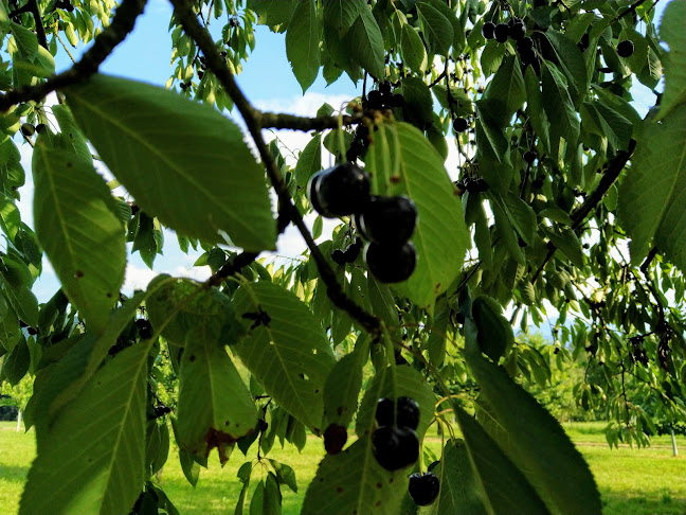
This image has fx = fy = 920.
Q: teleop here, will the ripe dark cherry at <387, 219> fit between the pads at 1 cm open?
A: Nope
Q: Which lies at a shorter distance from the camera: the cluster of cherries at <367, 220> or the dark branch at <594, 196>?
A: The cluster of cherries
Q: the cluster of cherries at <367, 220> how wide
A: 3.2 cm
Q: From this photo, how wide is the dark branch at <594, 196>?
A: 1.1 cm
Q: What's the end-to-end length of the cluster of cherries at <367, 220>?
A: 4.7 cm
